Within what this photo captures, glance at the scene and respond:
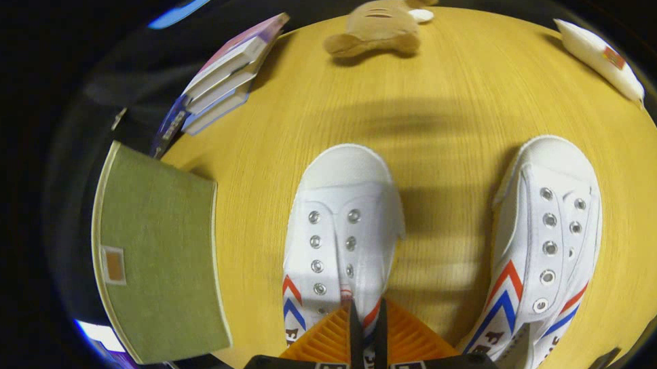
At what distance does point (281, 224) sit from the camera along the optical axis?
0.227m

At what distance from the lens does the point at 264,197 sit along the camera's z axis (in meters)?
0.251

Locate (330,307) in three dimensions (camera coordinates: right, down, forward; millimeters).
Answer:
(-2, 91, 124)

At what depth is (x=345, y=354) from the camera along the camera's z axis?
0.069 metres

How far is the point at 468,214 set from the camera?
0.142m

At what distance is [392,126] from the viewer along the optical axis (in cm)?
20.1

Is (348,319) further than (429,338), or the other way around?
(348,319)

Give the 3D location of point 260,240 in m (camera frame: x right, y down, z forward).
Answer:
(-0.078, 0.068, 0.234)

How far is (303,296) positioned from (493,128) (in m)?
0.220

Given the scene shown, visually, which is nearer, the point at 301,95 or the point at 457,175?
the point at 457,175

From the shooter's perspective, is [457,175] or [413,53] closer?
[457,175]

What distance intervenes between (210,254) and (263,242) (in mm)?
102

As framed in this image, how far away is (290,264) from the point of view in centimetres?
14.9

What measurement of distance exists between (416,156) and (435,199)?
0.154 feet

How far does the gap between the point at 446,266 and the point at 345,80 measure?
10.40 inches

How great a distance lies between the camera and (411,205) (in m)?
0.167

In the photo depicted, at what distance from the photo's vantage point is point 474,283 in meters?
0.121
